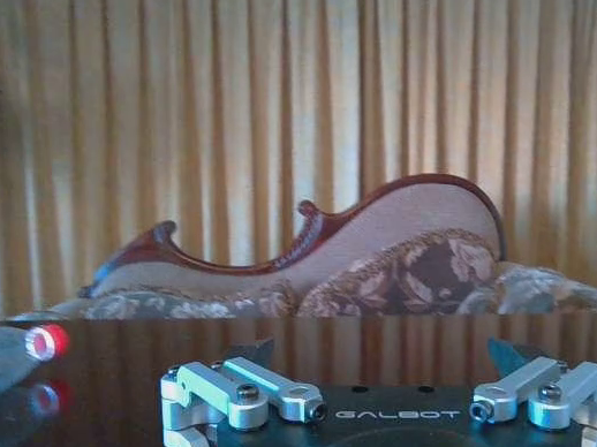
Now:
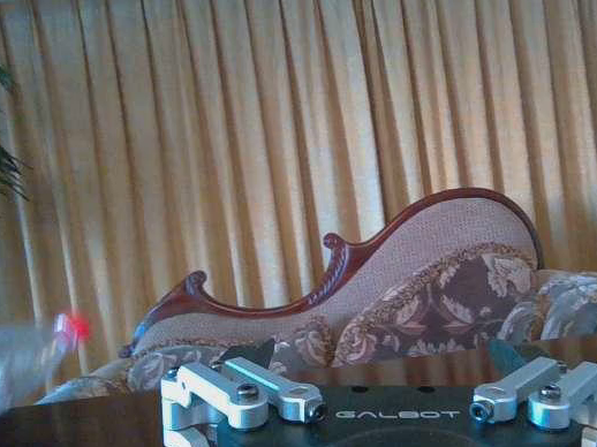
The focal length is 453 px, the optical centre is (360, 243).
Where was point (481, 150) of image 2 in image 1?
[461, 140]
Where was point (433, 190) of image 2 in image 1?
[410, 172]
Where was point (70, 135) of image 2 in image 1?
[46, 64]
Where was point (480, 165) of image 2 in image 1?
[457, 154]
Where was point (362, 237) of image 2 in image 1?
[335, 209]
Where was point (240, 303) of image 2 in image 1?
[206, 257]
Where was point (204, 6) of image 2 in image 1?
out of view
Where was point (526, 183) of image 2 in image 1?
[498, 178]
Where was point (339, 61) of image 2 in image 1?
[335, 31]
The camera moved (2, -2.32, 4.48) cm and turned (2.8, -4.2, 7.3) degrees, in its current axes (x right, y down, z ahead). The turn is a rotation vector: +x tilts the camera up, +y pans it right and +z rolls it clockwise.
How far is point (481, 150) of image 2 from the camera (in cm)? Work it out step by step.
Same point in image 1: (461, 140)
Lens distortion: small
Corrected for the turn = (461, 140) rotated by (-2.8, 4.2, -7.3) degrees = (482, 147)
Disparity in y = 147 - 150 = -3 px, too small to triangulate
Depth ≈ 233.3 cm
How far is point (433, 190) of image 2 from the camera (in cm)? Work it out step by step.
Same point in image 1: (410, 172)
Lens distortion: small
Corrected for the turn = (410, 172) rotated by (-2.8, 4.2, -7.3) degrees = (435, 186)
Disparity in y = 186 - 190 = -4 px, too small to triangulate
Depth ≈ 233.6 cm
